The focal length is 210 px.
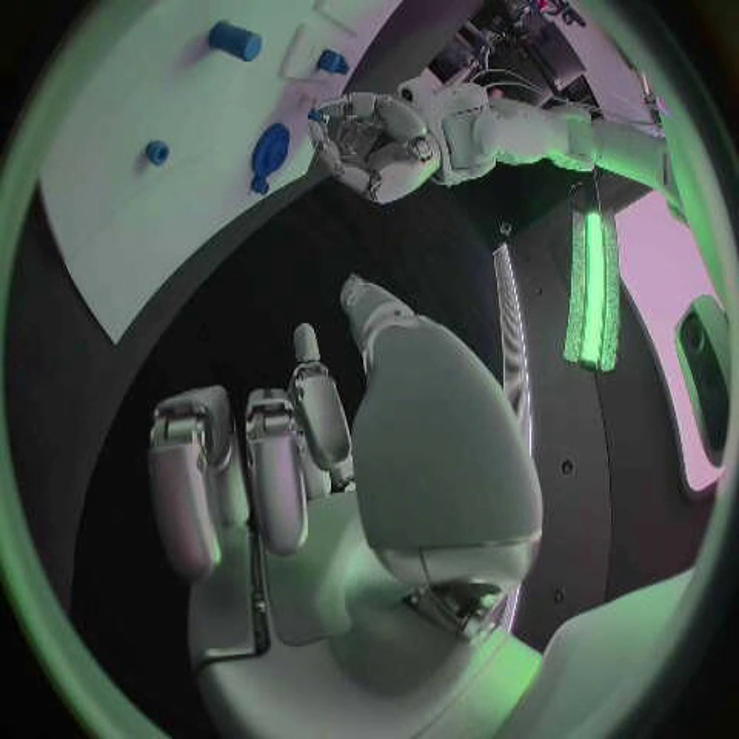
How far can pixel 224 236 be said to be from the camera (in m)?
0.255

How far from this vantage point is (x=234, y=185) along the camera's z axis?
0.610ft

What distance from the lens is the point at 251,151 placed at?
170mm

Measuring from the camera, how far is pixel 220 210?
191 mm

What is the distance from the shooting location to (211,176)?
0.464 feet

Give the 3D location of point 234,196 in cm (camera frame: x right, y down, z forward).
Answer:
(-16.6, -17.5, 19.9)

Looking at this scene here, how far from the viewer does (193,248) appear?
18.2 cm

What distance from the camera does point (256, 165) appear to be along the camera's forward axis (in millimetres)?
188

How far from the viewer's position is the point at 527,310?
1.820 m

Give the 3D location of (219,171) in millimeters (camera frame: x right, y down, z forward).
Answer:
(-152, -164, 147)

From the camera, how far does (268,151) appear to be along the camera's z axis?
0.606 ft

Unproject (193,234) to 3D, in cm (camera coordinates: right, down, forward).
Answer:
(-19.5, -12.1, 16.8)
